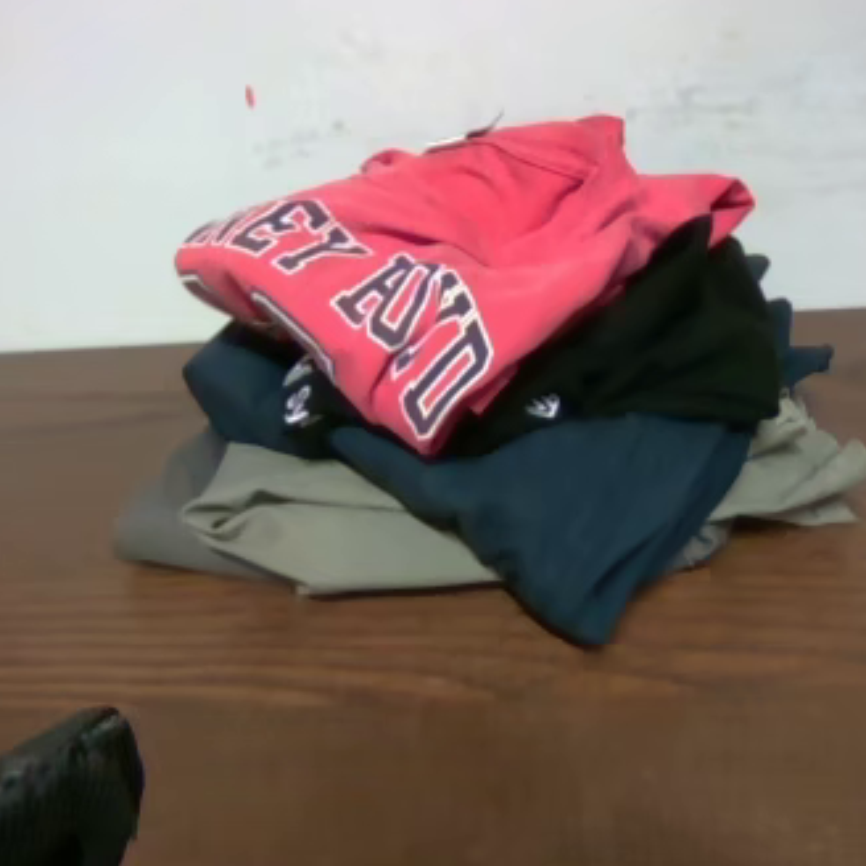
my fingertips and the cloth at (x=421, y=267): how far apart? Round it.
The straight-line distance between the gripper tips and the cloth at (x=421, y=267) is 27 centimeters.
